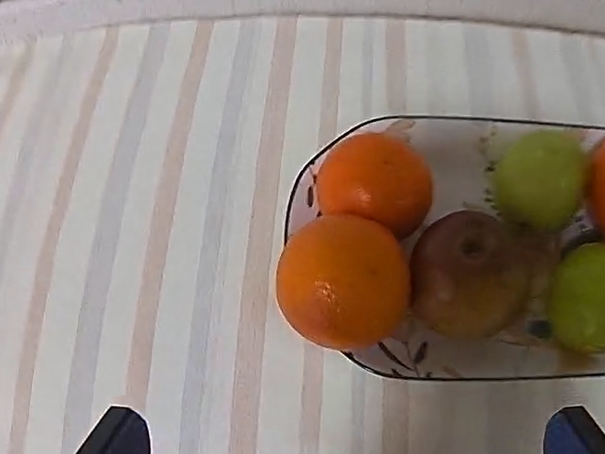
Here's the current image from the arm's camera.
### If the brown fruit located at x=469, y=264 and the orange located at x=341, y=284 were both pushed leftward across the camera's view, which of the orange located at x=341, y=284 or the brown fruit located at x=469, y=264 would be in the lead?
the orange

### Which side of the frame, left or right, would you cut away to lose the brown fruit located at x=469, y=264 while keeping the orange located at x=341, y=284?
right

